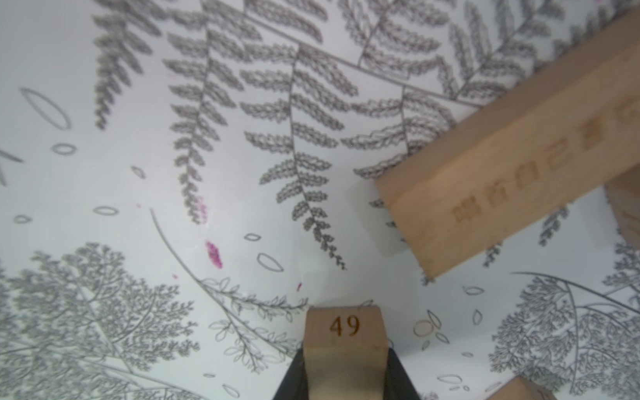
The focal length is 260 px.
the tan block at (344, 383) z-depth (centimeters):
7.7
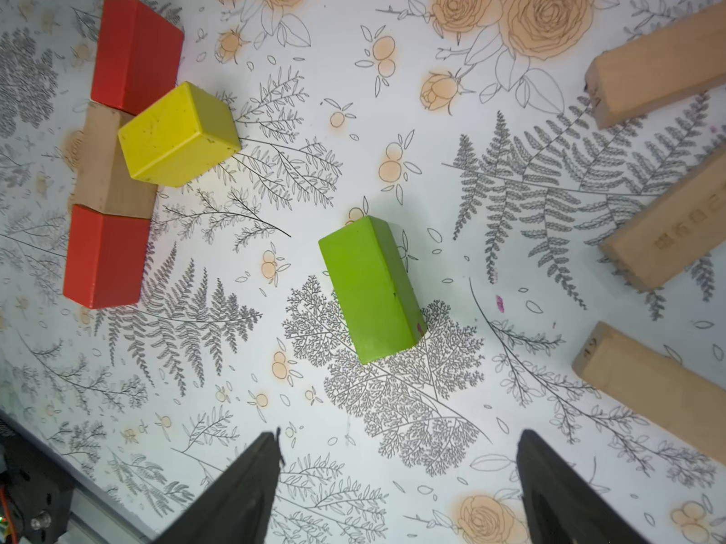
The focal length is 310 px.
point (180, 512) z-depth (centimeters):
6.7
